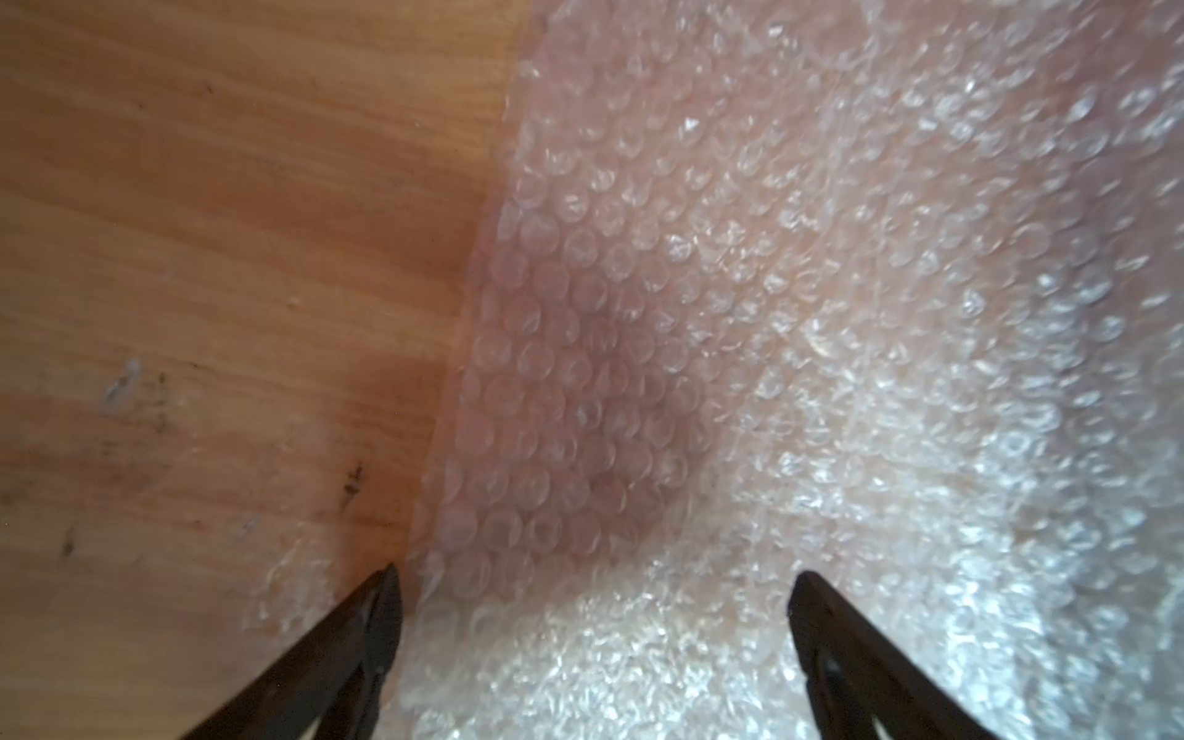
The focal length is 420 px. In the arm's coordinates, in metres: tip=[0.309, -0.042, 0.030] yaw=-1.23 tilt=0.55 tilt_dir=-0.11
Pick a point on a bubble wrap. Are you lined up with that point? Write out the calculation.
Bubble wrap: pixel (824, 332)
Spot straight below the gripper: (586, 567)
Gap right in the picture ≈ 0.064 m
Gap up in the picture ≈ 0.057 m
Picture right, in the arm's axes = (cos(yaw), sin(yaw)) = (cos(-1.23), sin(-1.23)) = (0.334, -0.942)
Picture up, in the arm's axes = (-sin(yaw), cos(yaw)) = (0.942, 0.334)
Move = gap right * picture right + gap up * picture up = 0.064 * (0.334, -0.942) + 0.057 * (0.942, 0.334) = (0.075, -0.041) m
Goal = tip + move = (0.309, -0.042) + (0.075, -0.041) = (0.384, -0.083) m
Length of the move = sqrt(0.075^2 + (-0.041)^2) = 0.085 m
Lined up (within 0.02 m)? 0.085 >= 0.02, so no
